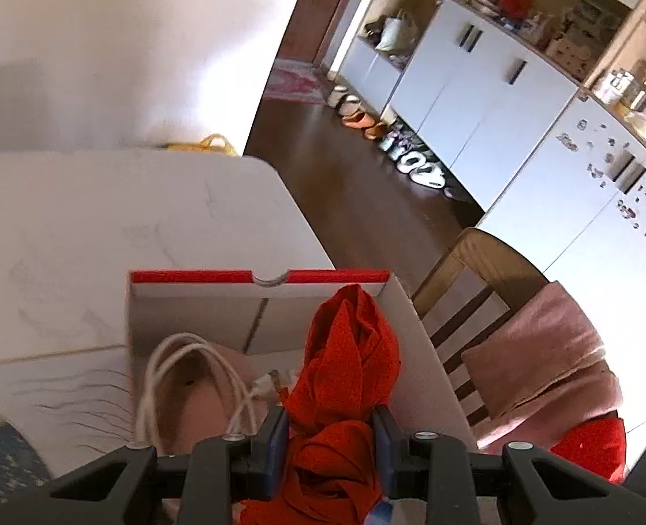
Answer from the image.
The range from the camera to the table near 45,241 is 0.38 metres.
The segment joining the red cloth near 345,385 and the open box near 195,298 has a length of 0.19 metres.
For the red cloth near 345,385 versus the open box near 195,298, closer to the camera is the red cloth.
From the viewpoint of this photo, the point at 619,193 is 1.45 metres away.
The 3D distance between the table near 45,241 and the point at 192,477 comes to 0.40 metres.
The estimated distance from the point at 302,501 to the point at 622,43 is 2.06 metres.
